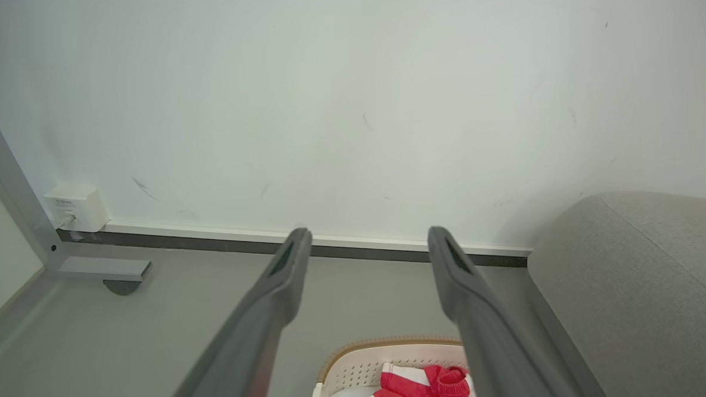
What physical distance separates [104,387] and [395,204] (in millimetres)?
650

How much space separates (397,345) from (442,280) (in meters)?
0.403

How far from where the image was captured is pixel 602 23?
498 millimetres

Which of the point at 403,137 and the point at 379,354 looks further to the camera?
the point at 403,137

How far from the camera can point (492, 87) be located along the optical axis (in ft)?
1.827

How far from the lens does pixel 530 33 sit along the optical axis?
509mm

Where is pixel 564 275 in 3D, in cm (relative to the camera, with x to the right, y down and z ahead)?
(42.1, 15.3, 54.4)

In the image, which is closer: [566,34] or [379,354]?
[379,354]

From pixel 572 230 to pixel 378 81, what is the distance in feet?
1.574

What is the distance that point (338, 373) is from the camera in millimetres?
415

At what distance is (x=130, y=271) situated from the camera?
0.576 meters

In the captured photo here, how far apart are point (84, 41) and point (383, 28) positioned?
20.39 inches

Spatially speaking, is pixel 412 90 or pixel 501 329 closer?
pixel 501 329

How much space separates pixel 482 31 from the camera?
50.7 cm

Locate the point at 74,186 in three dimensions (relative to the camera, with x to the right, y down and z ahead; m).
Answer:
(-0.620, -0.026, 0.638)

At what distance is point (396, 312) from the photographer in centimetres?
64.9

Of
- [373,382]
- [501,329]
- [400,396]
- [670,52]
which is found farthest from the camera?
[670,52]

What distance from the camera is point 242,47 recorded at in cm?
51.5

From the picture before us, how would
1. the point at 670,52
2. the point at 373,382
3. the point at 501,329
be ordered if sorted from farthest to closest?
1. the point at 670,52
2. the point at 373,382
3. the point at 501,329

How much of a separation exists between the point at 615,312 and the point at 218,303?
0.746 meters

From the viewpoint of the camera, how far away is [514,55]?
52.7 centimetres

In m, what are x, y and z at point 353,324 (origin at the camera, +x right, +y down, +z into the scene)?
(0.002, 0.275, 0.614)

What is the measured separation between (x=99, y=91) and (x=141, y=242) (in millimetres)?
363
